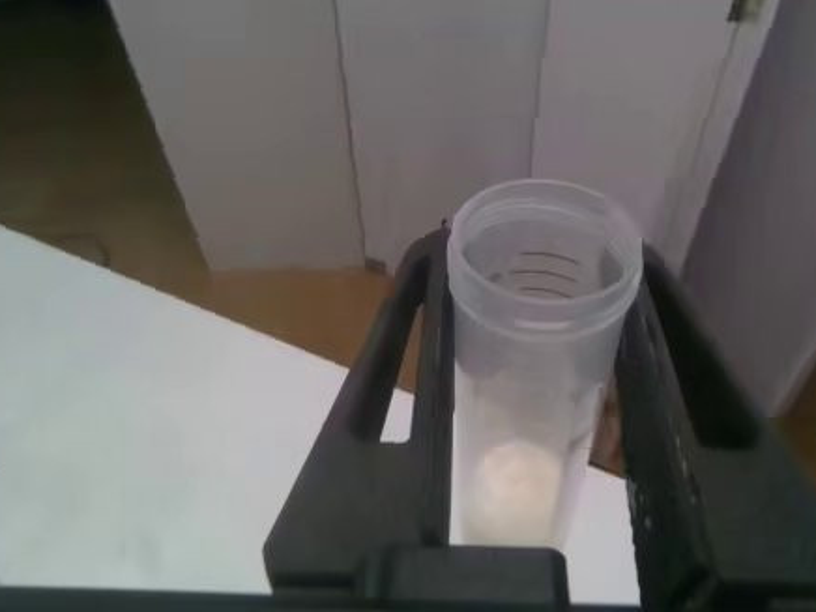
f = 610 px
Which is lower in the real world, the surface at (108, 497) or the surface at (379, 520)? The surface at (108, 497).
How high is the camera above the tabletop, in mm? Around 383 millimeters.
